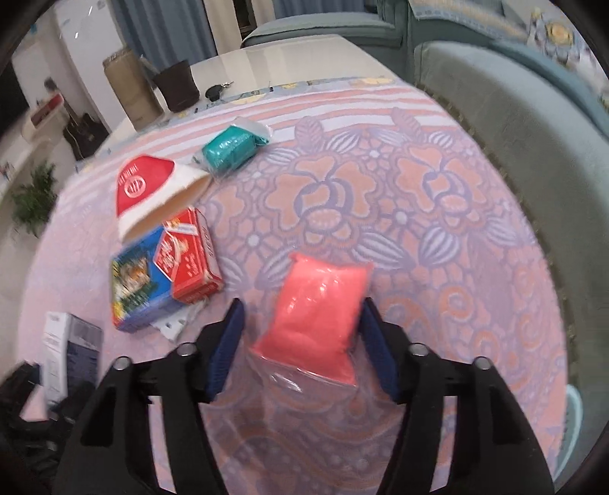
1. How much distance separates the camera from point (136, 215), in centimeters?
14.6
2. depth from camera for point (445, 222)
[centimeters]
13.7
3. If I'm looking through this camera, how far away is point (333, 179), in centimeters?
17.1
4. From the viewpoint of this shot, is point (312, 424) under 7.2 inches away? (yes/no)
Yes.
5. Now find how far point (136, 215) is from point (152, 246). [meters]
0.037
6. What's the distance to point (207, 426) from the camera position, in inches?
3.8
